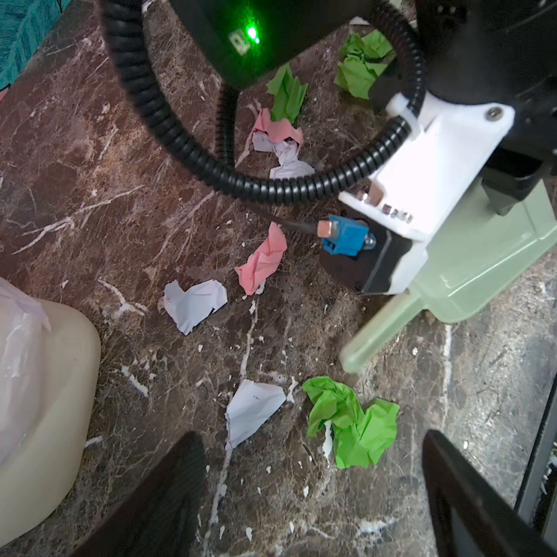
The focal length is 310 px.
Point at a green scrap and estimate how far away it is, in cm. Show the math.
Position in the image: (364, 432)
Edge pixels: (310, 413), (390, 445)
Size in pixels = sqrt((390 - 310)**2 + (445 - 413)**2) = 86 px
True size ~ 6.6 cm
Distance = focal length * true size / size in pixels = 310 * 6.6 / 86 = 23.8 cm
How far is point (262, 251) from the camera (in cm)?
30.2
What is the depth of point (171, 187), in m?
0.343
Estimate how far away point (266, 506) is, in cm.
25.2
